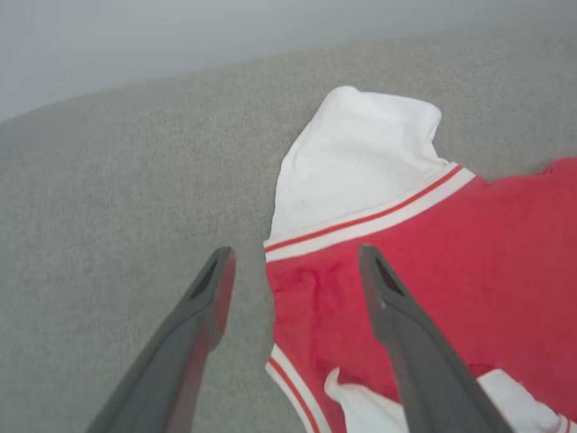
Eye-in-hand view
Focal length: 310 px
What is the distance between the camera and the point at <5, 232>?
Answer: The distance between the camera and the point at <5, 232> comes out to 27.4 centimeters.
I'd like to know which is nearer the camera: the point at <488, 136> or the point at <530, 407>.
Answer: Looking at the point at <488, 136> and the point at <530, 407>, the camera sits closer to the point at <530, 407>.
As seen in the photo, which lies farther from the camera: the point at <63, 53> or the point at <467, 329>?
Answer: In terms of distance to the camera, between the point at <63, 53> and the point at <467, 329> the larger belongs to the point at <63, 53>.
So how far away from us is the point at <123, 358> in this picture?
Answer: The distance between the camera and the point at <123, 358> comes out to 22.4 centimeters.
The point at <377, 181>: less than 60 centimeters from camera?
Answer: Yes.
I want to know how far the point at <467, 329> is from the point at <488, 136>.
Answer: The Euclidean distance from the point at <467, 329> to the point at <488, 136> measures 15.8 centimeters.
